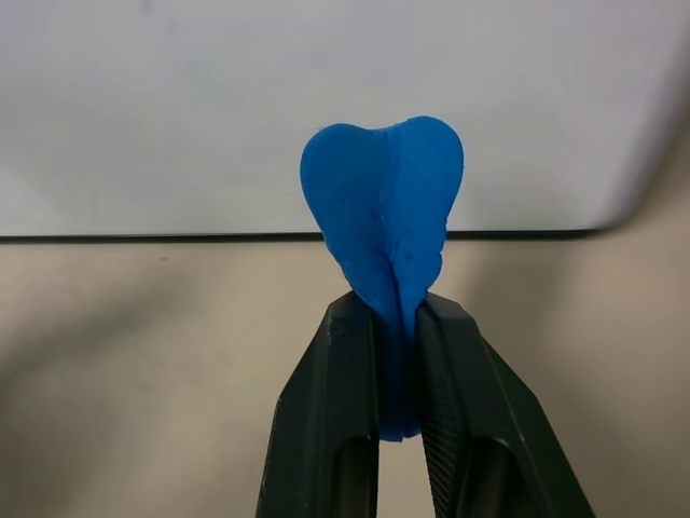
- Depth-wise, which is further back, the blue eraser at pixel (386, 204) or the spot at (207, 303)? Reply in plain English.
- the spot at (207, 303)
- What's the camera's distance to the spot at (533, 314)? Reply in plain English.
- Maybe 14.8 cm.
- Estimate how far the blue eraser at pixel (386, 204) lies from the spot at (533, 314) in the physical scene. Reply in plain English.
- I get 8.8 cm.
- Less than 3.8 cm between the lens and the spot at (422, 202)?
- No.
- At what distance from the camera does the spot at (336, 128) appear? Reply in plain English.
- Looks like 8.9 cm.
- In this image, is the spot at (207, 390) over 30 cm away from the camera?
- No.
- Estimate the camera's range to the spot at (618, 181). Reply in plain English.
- Approximately 13.9 cm.
